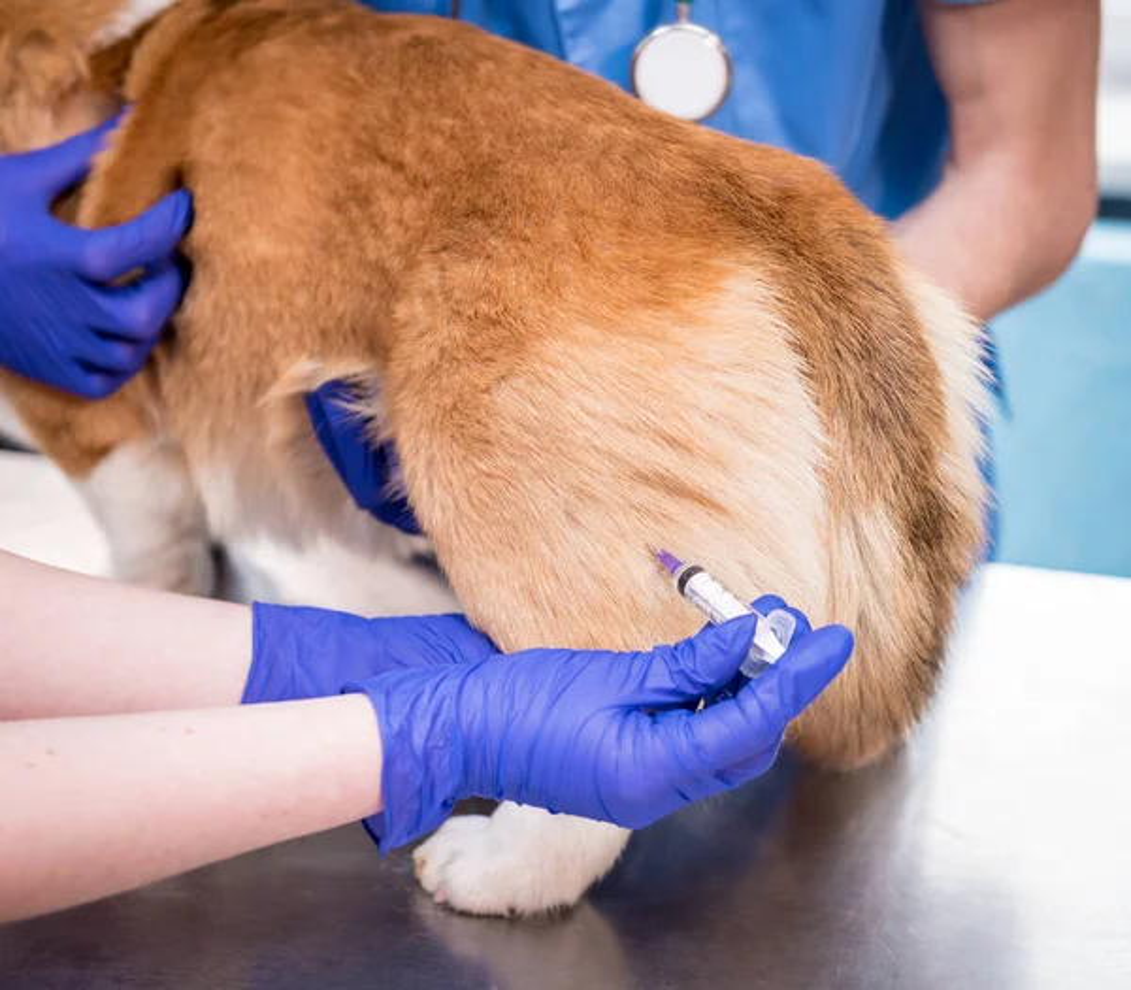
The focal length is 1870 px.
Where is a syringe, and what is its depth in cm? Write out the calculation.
Location: (730, 610)
Edge pixels: (656, 553), (785, 651)
Size in pixels = sqrt((785 - 656)^2 + (651 - 553)^2) = 162 px
True size: about 6.5 cm
Distance from the camera = focal length * true size / size in pixels = 1870 * 6.5 / 162 = 75.0 cm
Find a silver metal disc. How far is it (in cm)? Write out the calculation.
Location: (683, 70)
Edge pixels: (636, 51), (728, 91)
Size in pixels = sqrt((728 - 636)^2 + (91 - 51)^2) = 100 px
True size: about 5.1 cm
Distance from the camera = focal length * true size / size in pixels = 1870 * 5.1 / 100 = 95.4 cm
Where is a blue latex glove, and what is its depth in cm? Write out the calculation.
Location: (590, 726)
Edge pixels: (387, 760), (839, 670)
Size in pixels = sqrt((839 - 387)^2 + (760 - 670)^2) = 461 px
True size: about 17.8 cm
Distance from the camera = focal length * true size / size in pixels = 1870 * 17.8 / 461 = 72.2 cm
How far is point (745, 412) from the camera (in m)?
0.80
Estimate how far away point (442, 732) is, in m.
0.72
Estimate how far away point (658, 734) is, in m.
0.71
